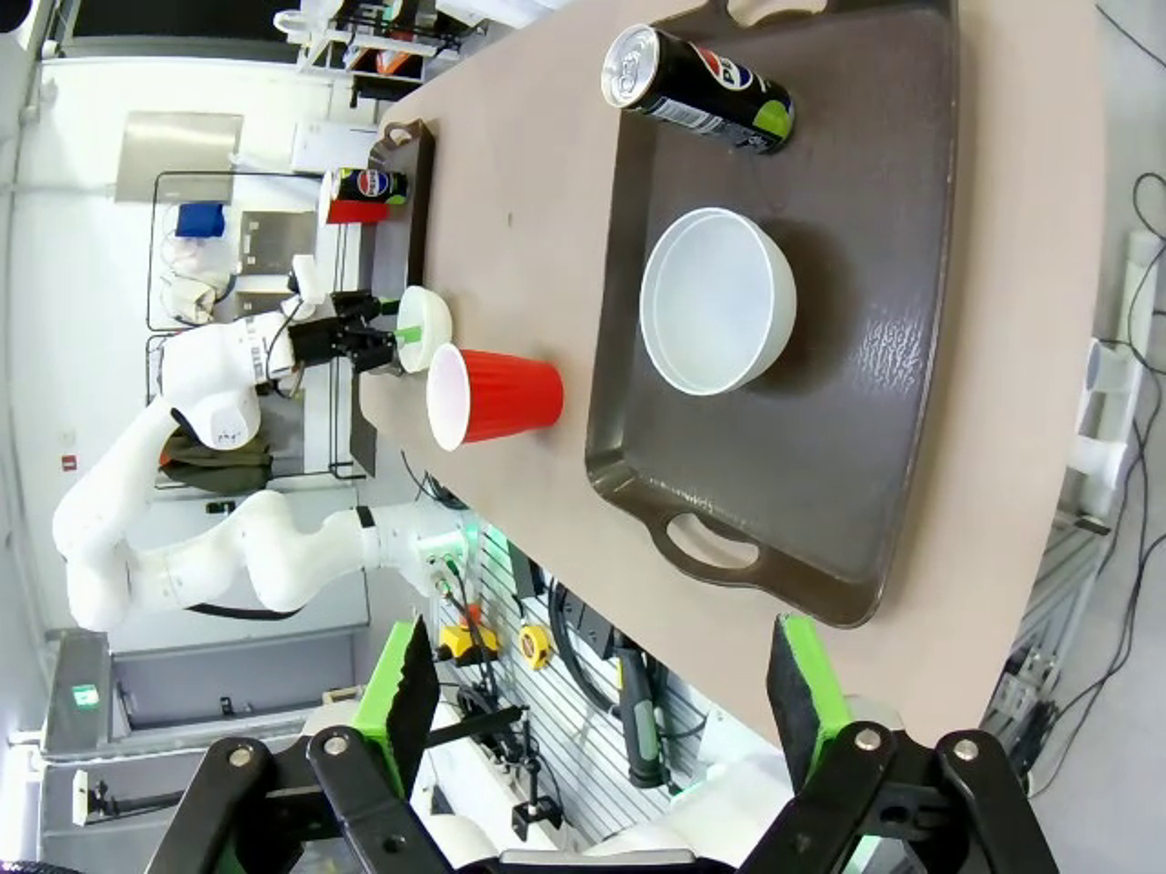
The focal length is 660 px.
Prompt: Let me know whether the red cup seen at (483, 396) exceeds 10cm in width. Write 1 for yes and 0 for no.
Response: 0

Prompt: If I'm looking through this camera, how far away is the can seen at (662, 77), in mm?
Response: 311mm

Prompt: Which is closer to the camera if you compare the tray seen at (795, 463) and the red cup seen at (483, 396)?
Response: the tray

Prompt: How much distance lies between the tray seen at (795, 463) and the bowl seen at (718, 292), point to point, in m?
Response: 0.125m

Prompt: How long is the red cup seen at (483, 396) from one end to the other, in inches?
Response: 5.3in

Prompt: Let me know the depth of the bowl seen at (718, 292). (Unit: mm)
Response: 430mm

